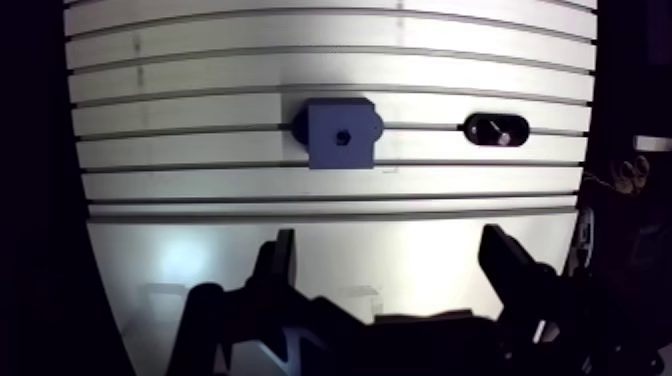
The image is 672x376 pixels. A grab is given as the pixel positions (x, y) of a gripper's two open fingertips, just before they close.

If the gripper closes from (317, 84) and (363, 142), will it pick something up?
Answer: No

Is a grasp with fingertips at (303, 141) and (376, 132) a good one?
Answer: Yes

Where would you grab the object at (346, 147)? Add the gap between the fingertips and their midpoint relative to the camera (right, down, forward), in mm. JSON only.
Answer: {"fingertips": [[302, 131], [377, 132]], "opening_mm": 90, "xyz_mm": [22, -71, 454]}

